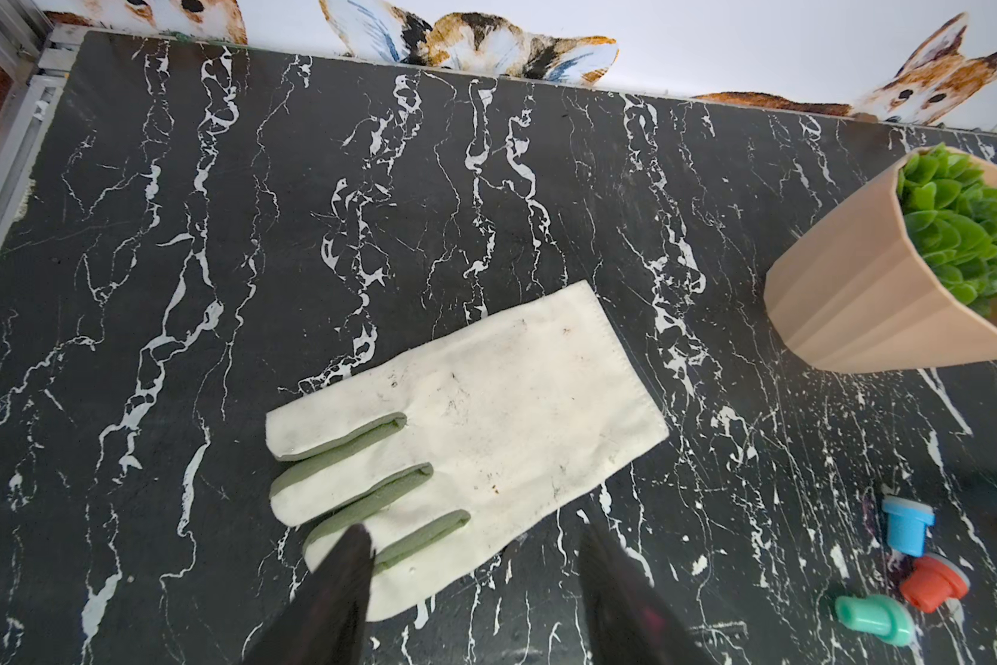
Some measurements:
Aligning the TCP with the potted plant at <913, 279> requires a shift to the right.
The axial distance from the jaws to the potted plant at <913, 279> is 16.0 cm.
